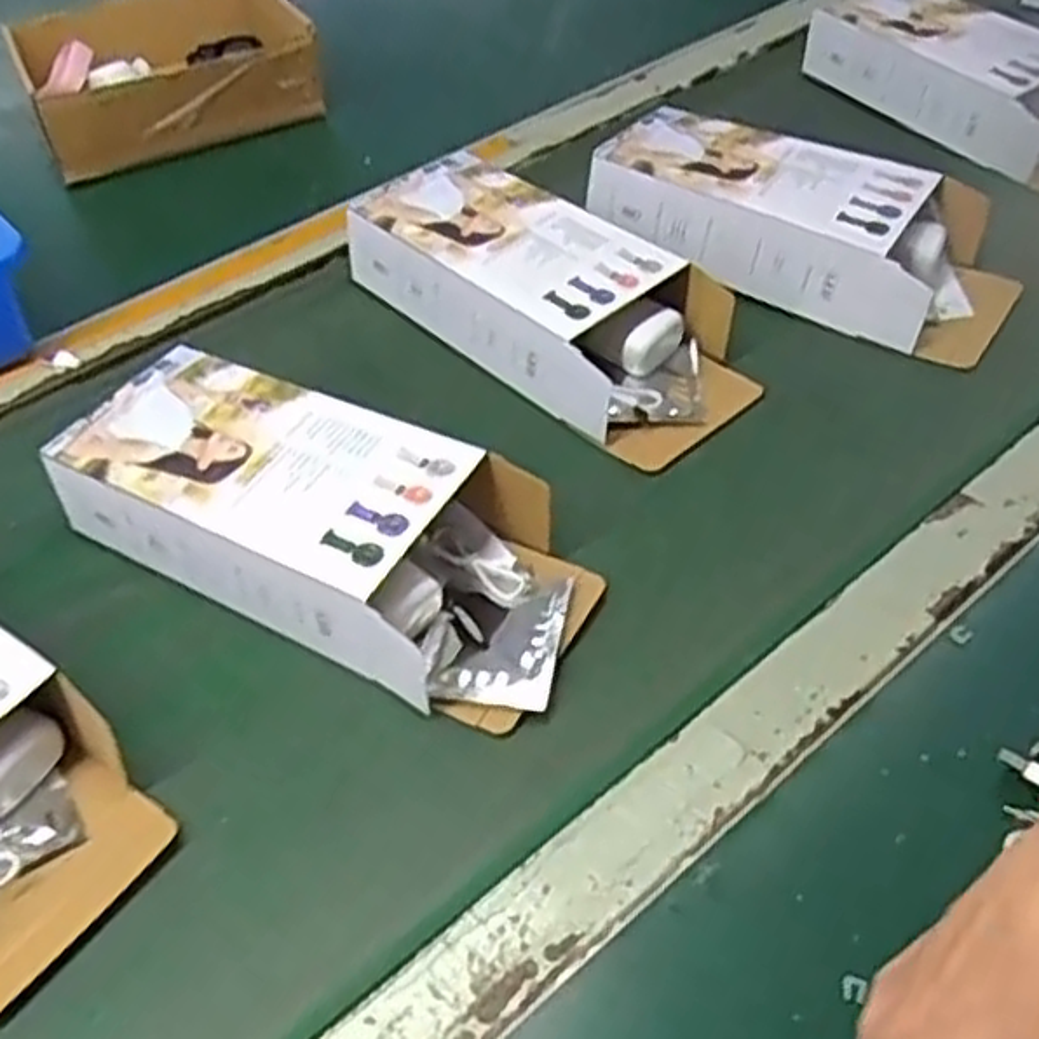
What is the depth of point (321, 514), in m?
0.476
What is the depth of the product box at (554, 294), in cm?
62.6
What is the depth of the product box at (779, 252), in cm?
66.3
